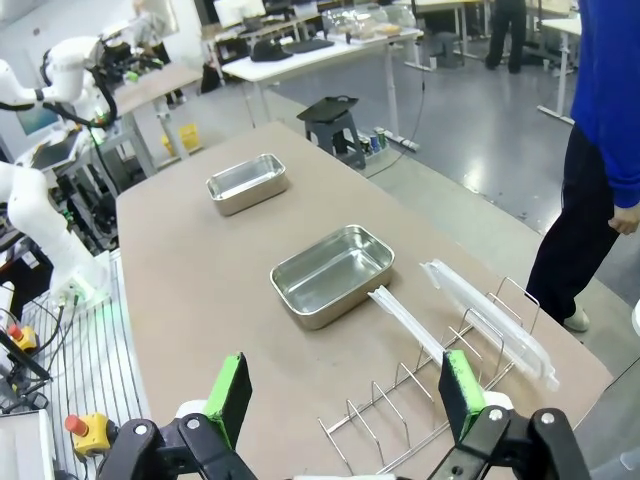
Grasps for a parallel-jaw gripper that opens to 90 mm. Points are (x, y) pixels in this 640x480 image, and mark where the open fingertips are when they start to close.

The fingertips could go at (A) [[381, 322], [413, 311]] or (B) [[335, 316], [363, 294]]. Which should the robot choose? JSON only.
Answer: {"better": "A", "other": "too_narrow"}

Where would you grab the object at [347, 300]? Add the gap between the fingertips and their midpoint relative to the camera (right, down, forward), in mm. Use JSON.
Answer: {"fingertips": [[369, 318], [408, 303]], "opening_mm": 66, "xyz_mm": [107, 95, 542]}

